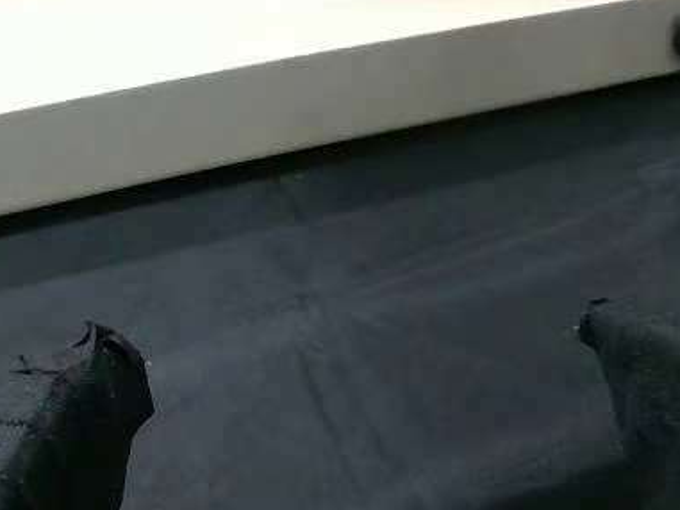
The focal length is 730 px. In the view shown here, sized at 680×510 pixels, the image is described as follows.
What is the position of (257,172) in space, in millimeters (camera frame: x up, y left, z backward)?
(33, 33, -289)

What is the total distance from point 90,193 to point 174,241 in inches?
1.50

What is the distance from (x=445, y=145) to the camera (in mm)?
285

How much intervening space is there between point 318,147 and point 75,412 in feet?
0.758

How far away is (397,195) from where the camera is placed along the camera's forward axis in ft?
0.887

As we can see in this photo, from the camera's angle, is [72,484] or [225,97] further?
[225,97]

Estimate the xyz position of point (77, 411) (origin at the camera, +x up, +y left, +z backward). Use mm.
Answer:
(-17, 29, -79)

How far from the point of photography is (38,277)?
0.247 meters

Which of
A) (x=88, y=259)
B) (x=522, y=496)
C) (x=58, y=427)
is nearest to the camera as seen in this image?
(x=58, y=427)

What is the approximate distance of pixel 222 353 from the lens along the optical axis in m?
0.218

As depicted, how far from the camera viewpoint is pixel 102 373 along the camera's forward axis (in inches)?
3.48

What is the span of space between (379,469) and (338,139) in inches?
5.69

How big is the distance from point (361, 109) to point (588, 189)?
8.9 centimetres

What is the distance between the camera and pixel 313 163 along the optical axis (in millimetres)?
293

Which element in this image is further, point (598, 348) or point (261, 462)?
point (261, 462)

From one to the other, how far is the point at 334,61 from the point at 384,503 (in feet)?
0.526

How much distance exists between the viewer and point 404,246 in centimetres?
25.2

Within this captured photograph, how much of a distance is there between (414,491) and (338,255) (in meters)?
0.092

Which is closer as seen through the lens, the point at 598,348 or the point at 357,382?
the point at 598,348

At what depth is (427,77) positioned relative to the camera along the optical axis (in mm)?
283

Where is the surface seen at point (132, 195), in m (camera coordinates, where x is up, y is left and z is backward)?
(0.023, 0.080, -0.277)

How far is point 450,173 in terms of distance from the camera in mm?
272

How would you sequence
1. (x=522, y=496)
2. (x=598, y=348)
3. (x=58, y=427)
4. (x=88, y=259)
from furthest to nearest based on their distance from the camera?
(x=88, y=259), (x=522, y=496), (x=598, y=348), (x=58, y=427)
